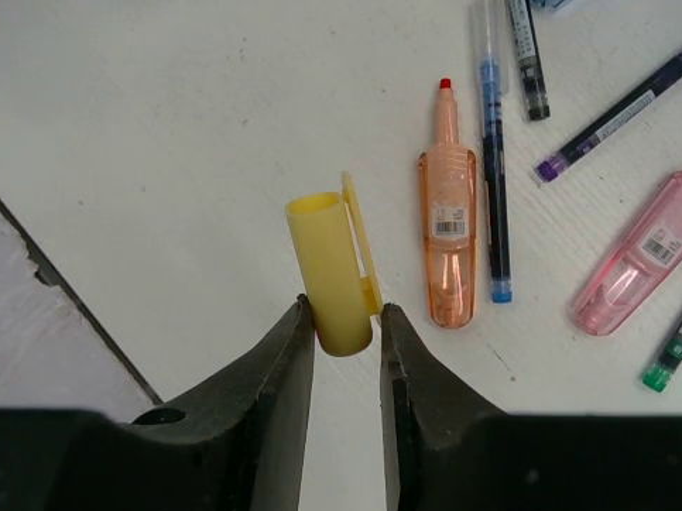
### Can the hand, opened 10 mm, get around the orange marker?
No

### Sanity check: how long is the orange marker really? Measure in mm. Leave out the unit.
116

### The orange marker is how far from the camera? Measure in mm. Leave out the unit.
255

